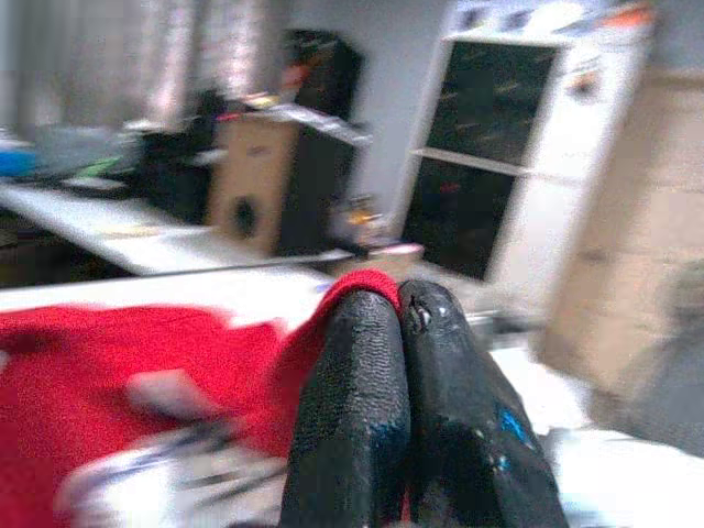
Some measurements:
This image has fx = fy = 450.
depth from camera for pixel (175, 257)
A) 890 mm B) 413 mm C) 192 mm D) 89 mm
A
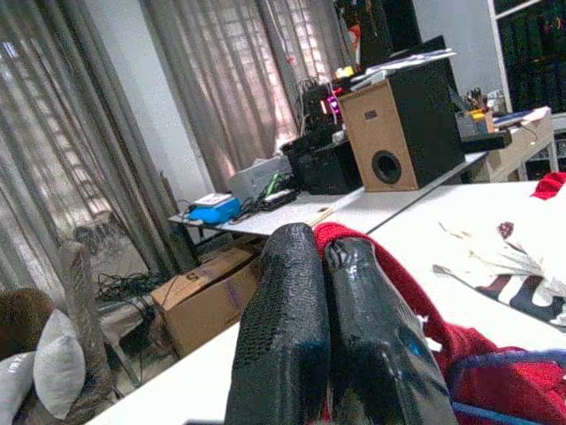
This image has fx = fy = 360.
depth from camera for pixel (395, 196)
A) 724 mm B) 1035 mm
B
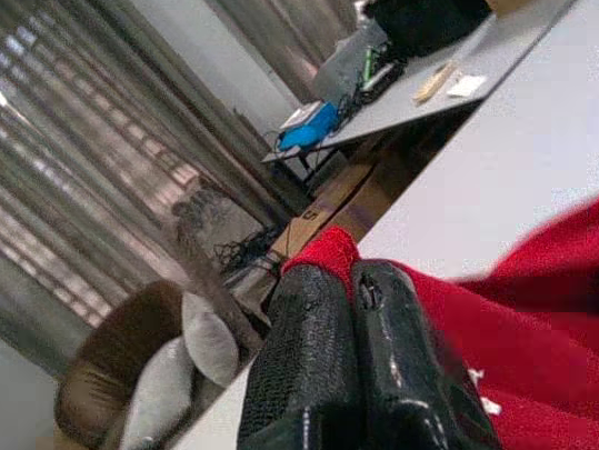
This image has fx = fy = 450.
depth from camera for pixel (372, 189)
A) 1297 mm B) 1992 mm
A
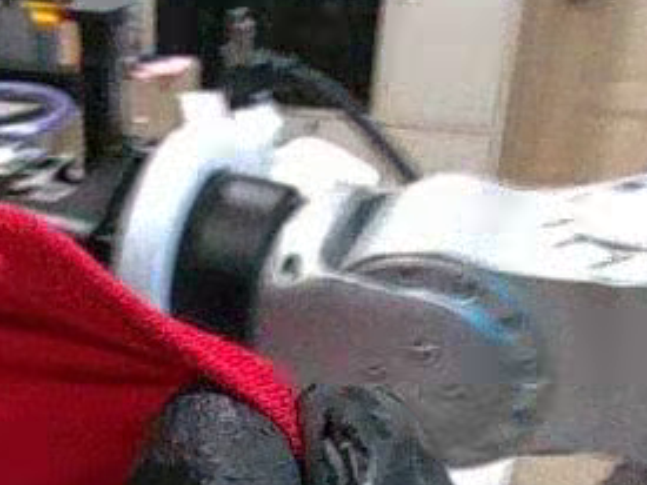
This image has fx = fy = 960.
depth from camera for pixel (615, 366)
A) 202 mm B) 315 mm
A
